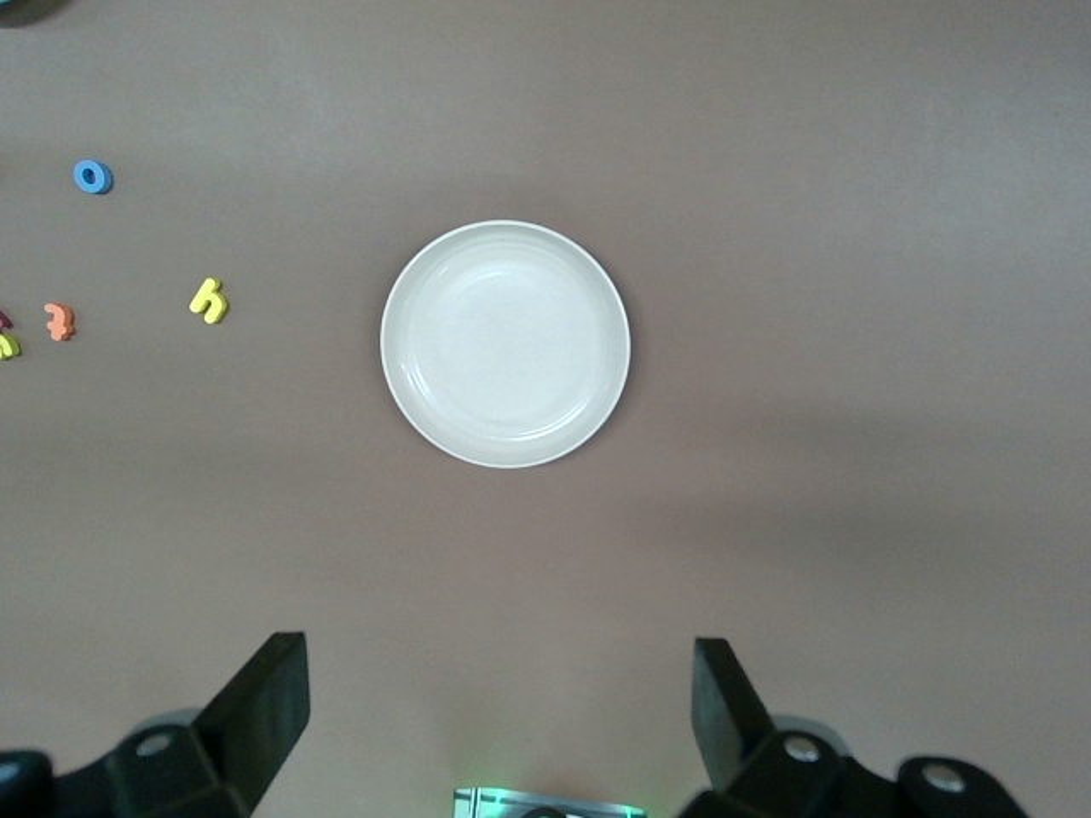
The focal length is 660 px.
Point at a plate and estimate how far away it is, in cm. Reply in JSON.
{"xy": [505, 324], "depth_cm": 54.0}
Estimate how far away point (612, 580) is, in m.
0.600
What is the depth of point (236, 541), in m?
0.609
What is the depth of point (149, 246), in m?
0.541
